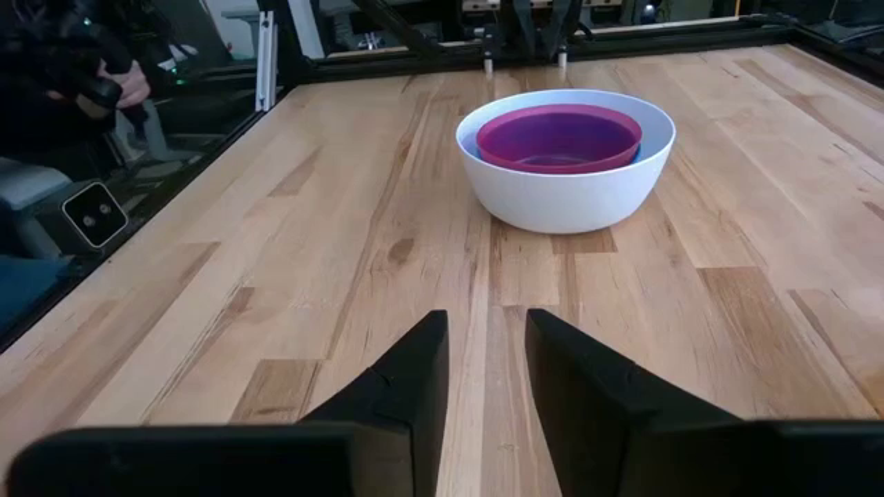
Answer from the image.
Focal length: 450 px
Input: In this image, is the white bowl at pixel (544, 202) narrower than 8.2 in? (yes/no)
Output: yes
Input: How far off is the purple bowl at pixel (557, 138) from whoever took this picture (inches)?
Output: approximately 15.1 in
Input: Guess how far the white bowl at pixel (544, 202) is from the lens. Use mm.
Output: approximately 298 mm
